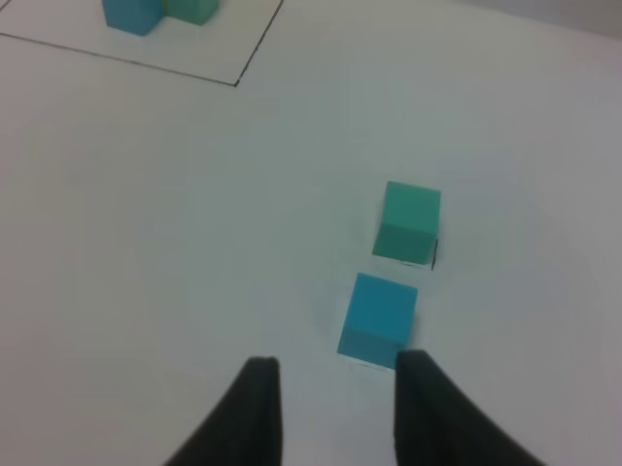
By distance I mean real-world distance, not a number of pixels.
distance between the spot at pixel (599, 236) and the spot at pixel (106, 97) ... 42 centimetres.
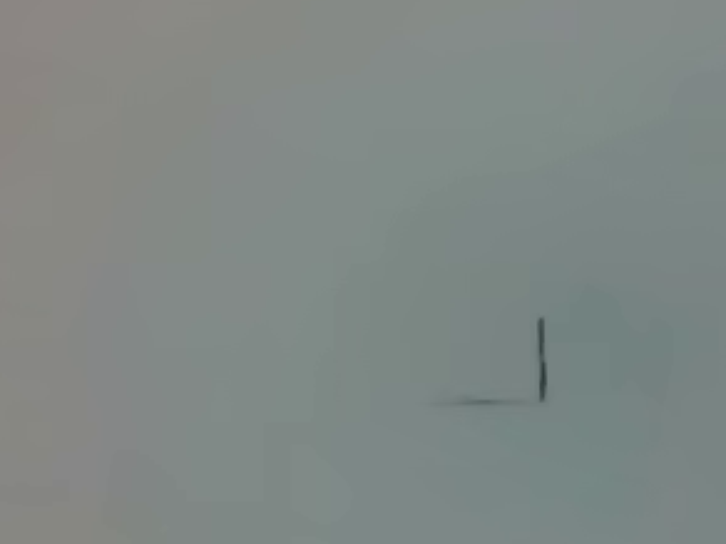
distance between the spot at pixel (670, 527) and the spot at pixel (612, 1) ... 23 centimetres.
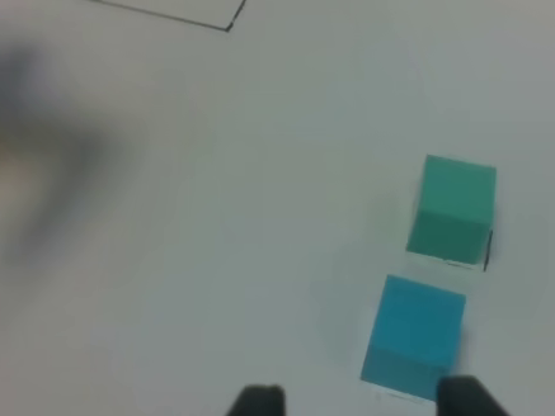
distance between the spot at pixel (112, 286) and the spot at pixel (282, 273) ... 9 centimetres.
